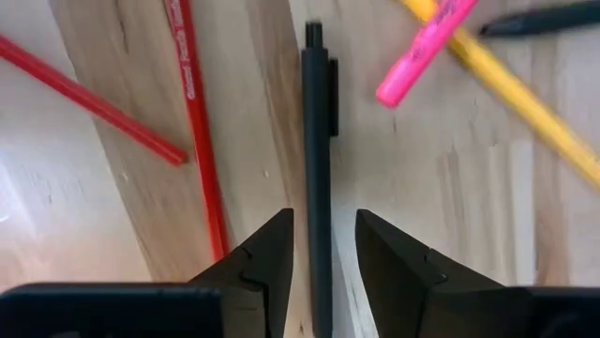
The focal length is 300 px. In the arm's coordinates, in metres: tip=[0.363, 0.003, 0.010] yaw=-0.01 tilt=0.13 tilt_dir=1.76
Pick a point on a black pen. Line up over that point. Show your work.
Black pen: at (319, 161)
Where the gripper would land: (327, 207)
Error right in the picture ≈ -0.004 m
Error up in the picture ≈ 0.020 m
Picture right, in the arm's axes = (cos(yaw), sin(yaw)) = (cos(-0.01), sin(-0.01)) = (1.000, -0.010)
Picture up, in the arm's axes = (-sin(yaw), cos(yaw)) = (0.010, 1.000)
Move = error right * picture right + error up * picture up = -0.004 * (1.000, -0.010) + 0.020 * (0.010, 1.000) = (-0.004, 0.020) m
Goal = tip + move = (0.363, 0.003) + (-0.004, 0.020) = (0.359, 0.023) m
Distance to move = sqrt((-0.004)^2 + 0.020^2) = 0.02040 m
Lined up before moving (within 0.02 m)? 0.02040 >= 0.02, so no
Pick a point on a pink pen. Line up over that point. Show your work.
Pink pen: at (427, 47)
Where the gripper would land: (327, 207)
Error right in the picture ≈ 0.033 m
Error up in the picture ≈ 0.062 m
Picture right, in the arm's axes = (cos(yaw), sin(yaw)) = (cos(-0.01), sin(-0.01)) = (1.000, -0.010)
Picture up, in the arm's axes = (-sin(yaw), cos(yaw)) = (0.010, 1.000)
Move = error right * picture right + error up * picture up = 0.033 * (1.000, -0.010) + 0.062 * (0.010, 1.000) = (0.034, 0.062) m
Goal = tip + move = (0.363, 0.003) + (0.034, 0.062) = (0.397, 0.065) m
Distance to move = sqrt(0.034^2 + 0.062^2) = 0.071 m
Lined up before moving (within 0.02 m)? 0.071 >= 0.02, so no
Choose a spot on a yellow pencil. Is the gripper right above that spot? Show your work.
Yellow pencil: at (520, 94)
Where the gripper would land: (327, 207)
Error right in the picture ≈ 0.075 m
Error up in the picture ≈ 0.047 m
Picture right, in the arm's axes = (cos(yaw), sin(yaw)) = (cos(-0.01), sin(-0.01)) = (1.000, -0.010)
Picture up, in the arm's axes = (-sin(yaw), cos(yaw)) = (0.010, 1.000)
Move = error right * picture right + error up * picture up = 0.075 * (1.000, -0.010) + 0.047 * (0.010, 1.000) = (0.075, 0.046) m
Goal = tip + move = (0.363, 0.003) + (0.075, 0.046) = (0.438, 0.049) m
Distance to move = sqrt(0.075^2 + 0.046^2) = 0.088 m
Lined up (within 0.02 m)? 0.088 >= 0.02, so no
